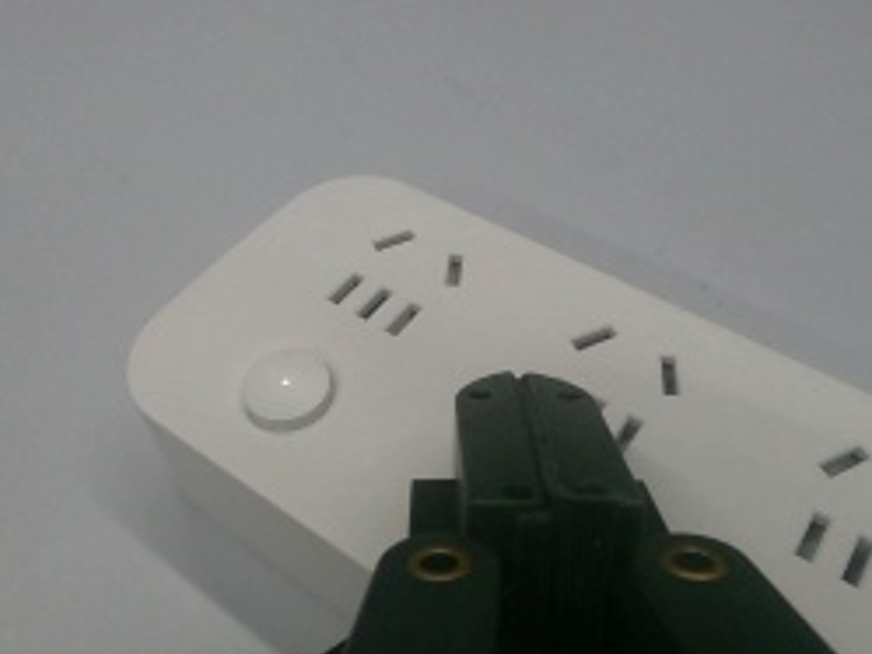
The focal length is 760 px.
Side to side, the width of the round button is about 0.015 m.
